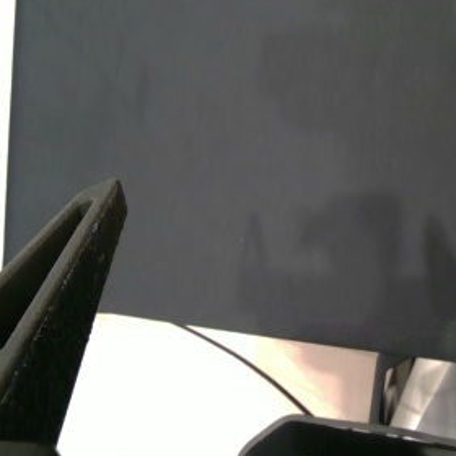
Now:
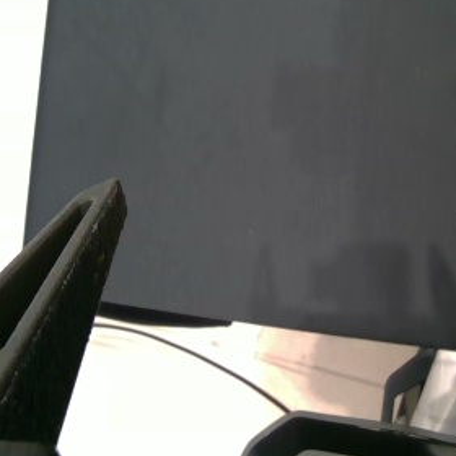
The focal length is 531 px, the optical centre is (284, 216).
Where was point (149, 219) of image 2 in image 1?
[134, 226]
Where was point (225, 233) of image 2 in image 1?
[215, 242]
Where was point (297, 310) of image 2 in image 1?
[291, 321]
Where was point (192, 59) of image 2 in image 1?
[177, 56]
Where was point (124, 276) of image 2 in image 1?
[111, 285]
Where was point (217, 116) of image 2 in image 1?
[204, 118]
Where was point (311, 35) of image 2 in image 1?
[305, 30]
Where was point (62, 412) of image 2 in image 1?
on the gripper
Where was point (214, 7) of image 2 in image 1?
out of view
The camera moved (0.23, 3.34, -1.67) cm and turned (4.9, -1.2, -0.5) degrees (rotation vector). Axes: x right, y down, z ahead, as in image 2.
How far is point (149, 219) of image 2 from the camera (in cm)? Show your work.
Same point in image 1: (134, 226)
Lens distortion: small
Without the rotation = (134, 226) rotated by (-4.9, 1.2, 0.5) degrees = (145, 270)
Parallax in y = 270 - 219 = 51 px
Pixels from centre = 270 - 216 = 54 px
Depth = (focal length · move down - pixels from centre · move ahead) / parallax = (531 · 3.34 - 54 · (-1.67)) / 51 = (1773.54 - (-90.18)) / 51 = 1863.72 / 51 = 36.5 cm
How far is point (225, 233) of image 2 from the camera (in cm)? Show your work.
Same point in image 1: (215, 242)
Lens distortion: small
Without the rotation = (215, 242) rotated by (-4.9, 1.2, 0.5) degrees = (225, 287)
Parallax in y = 287 - 233 = 54 px
Pixels from centre = 287 - 216 = 71 px
Depth = (focal length · move down - pixels from centre · move ahead) / parallax = (531 · 3.34 - 71 · (-1.67)) / 54 = (1773.54 - (-118.57)) / 54 = 1892.11 / 54 = 35.0 cm
